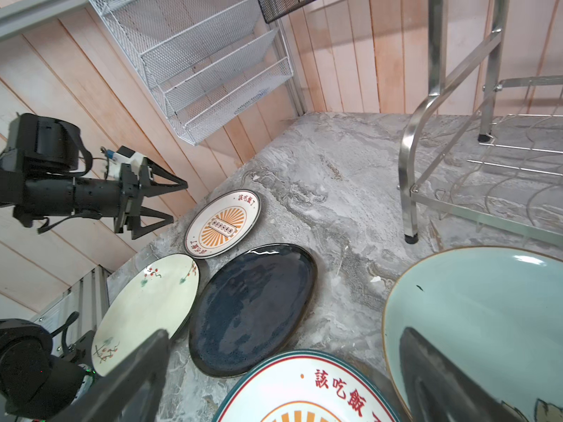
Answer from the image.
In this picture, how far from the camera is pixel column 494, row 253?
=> 24.4 cm.
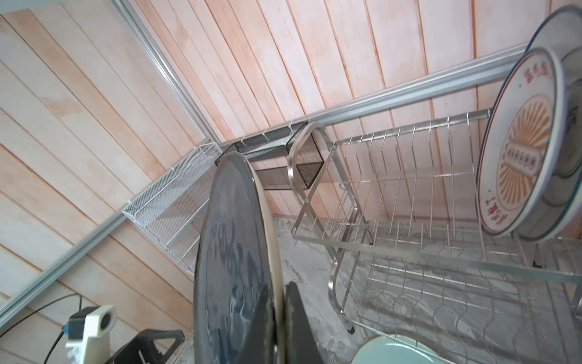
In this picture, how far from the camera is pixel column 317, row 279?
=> 62.2 cm.
